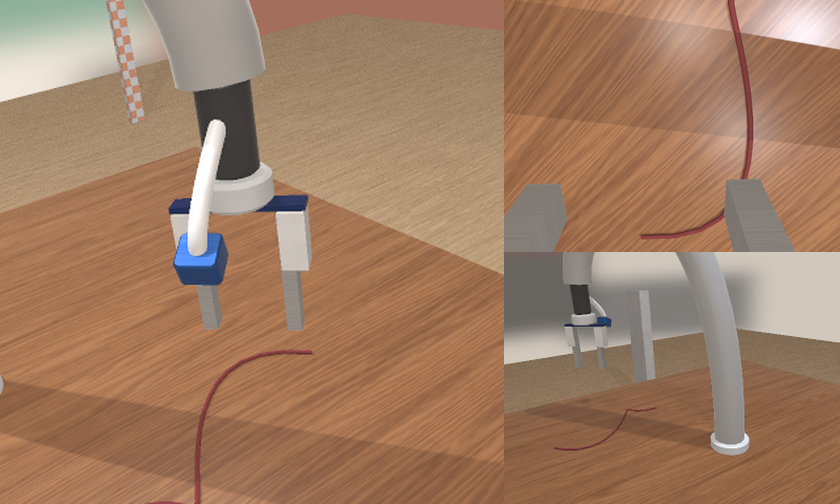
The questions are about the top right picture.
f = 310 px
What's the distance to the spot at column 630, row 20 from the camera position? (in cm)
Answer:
25.1
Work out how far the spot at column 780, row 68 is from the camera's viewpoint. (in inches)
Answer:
10.5
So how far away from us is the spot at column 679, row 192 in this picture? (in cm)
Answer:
31.6
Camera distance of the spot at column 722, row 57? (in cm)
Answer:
26.3
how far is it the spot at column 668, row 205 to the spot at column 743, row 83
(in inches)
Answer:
5.8
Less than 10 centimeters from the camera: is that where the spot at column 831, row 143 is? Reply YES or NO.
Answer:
NO.
